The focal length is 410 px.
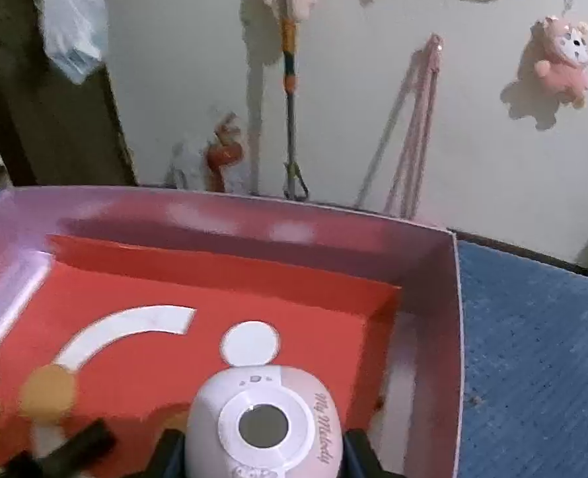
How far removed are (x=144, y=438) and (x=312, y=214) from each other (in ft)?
0.487

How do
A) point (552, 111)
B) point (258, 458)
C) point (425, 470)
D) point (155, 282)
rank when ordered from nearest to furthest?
point (258, 458) → point (425, 470) → point (155, 282) → point (552, 111)

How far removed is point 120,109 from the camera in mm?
1395

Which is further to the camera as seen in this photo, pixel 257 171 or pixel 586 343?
pixel 257 171

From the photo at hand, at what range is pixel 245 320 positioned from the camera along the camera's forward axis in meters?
0.236

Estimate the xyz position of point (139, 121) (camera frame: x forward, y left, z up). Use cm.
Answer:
(141.7, 56.1, 46.7)

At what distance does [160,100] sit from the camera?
1340 mm

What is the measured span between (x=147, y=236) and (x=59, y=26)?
2.520 ft

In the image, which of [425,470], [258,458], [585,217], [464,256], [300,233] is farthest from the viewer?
[585,217]

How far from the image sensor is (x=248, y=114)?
4.299 feet

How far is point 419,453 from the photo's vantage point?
0.495ft

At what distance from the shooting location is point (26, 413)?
6.78 inches

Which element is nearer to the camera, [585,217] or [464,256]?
[464,256]

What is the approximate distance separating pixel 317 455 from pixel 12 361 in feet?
0.762

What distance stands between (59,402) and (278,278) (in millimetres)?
145

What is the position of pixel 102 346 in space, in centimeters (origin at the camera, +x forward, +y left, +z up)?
(22.6, 12.0, -6.3)

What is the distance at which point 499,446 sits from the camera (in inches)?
7.01

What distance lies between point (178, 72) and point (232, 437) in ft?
4.495

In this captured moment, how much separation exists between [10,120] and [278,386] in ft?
2.486

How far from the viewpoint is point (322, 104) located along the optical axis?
1228 millimetres

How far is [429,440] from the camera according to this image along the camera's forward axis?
0.145 m

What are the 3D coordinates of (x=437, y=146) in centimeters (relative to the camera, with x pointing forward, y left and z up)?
(120.5, -44.5, 30.7)
